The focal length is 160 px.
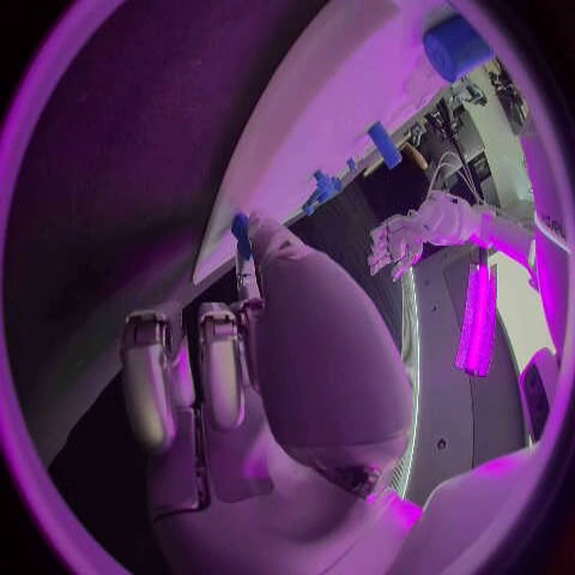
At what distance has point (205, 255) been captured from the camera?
0.140 meters

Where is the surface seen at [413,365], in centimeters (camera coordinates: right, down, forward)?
(136.0, 64.0, 127.2)

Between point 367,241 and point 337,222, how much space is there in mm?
541

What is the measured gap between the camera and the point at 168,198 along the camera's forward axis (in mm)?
52

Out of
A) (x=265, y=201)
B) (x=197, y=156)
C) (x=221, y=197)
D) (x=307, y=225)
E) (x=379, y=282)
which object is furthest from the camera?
(x=379, y=282)

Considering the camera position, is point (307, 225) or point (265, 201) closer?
point (265, 201)

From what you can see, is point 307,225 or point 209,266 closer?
point 209,266

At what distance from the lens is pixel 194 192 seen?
2.47 inches

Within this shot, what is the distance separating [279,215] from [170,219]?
7.27 inches

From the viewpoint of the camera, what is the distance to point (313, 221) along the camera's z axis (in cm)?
103.5

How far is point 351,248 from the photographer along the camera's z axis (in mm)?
1261

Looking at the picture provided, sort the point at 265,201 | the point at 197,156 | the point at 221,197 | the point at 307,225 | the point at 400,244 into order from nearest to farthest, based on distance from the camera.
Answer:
the point at 197,156 → the point at 221,197 → the point at 265,201 → the point at 400,244 → the point at 307,225

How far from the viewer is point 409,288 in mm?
1975

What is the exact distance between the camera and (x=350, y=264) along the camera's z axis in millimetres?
1169

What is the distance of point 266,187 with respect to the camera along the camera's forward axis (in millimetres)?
110

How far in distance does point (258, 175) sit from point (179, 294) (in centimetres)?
15.5

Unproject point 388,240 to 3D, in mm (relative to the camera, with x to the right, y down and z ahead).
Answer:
(265, -96, 346)

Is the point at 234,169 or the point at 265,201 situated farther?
the point at 265,201

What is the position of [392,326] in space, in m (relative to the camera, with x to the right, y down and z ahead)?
(1.118, 0.309, 1.406)

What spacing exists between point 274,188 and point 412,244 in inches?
14.37

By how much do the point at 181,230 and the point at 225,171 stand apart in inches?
1.50

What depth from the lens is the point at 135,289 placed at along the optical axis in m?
0.082

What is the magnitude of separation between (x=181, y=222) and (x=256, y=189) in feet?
0.174
